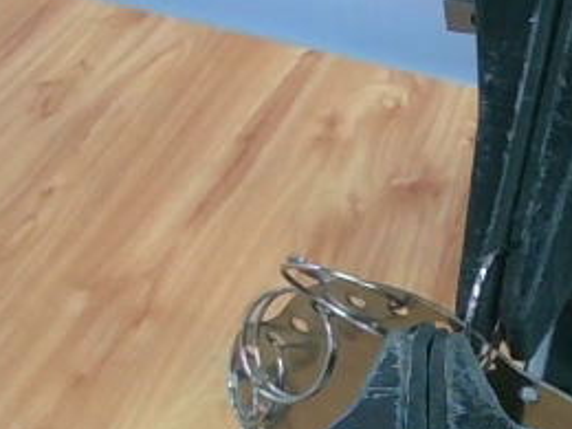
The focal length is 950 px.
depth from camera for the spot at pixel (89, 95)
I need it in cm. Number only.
82.6

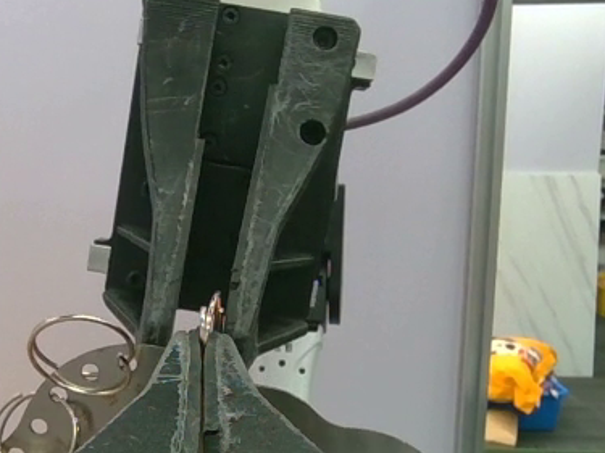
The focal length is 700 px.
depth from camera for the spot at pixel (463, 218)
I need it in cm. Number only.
86.3

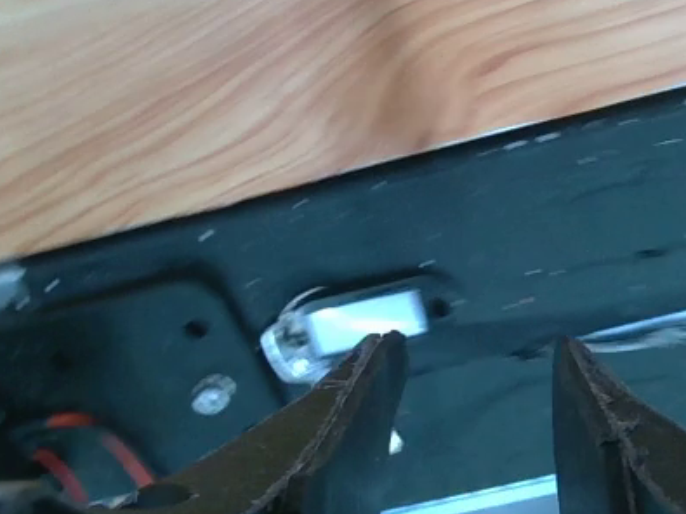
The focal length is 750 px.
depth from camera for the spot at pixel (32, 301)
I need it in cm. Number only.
22.1

